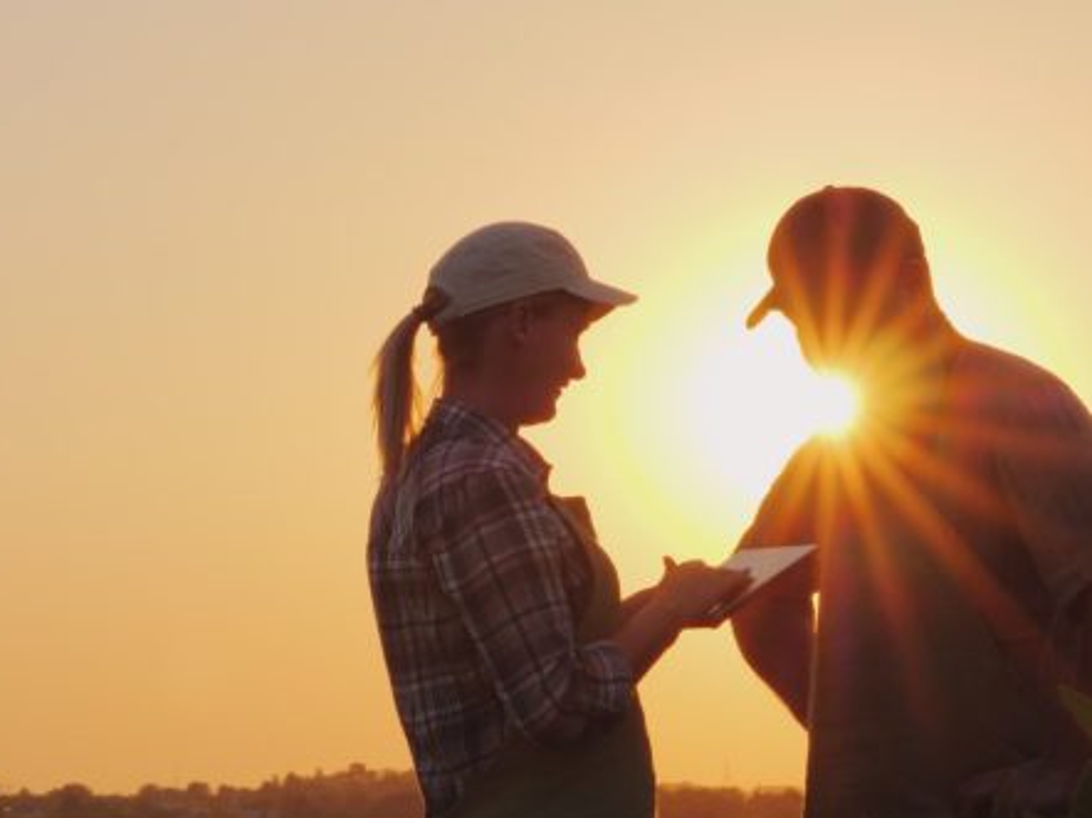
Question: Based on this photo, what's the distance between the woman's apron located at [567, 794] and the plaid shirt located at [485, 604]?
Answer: Around 0.28 meters

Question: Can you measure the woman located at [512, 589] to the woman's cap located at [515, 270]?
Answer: Around 0.52 meters

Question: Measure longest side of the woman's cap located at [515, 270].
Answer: Around 0.27 meters

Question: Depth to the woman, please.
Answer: Around 4.38 meters

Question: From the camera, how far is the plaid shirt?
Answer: Around 4.37 meters

